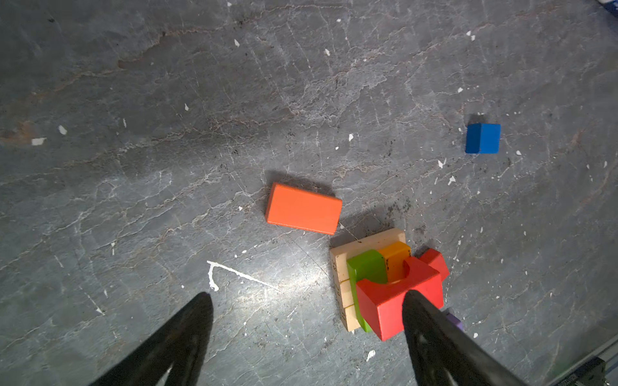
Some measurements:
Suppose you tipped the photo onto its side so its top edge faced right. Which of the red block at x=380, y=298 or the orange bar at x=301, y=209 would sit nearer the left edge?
the red block
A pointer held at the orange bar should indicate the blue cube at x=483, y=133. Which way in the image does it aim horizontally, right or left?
right
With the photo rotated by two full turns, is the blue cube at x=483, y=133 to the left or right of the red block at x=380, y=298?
right
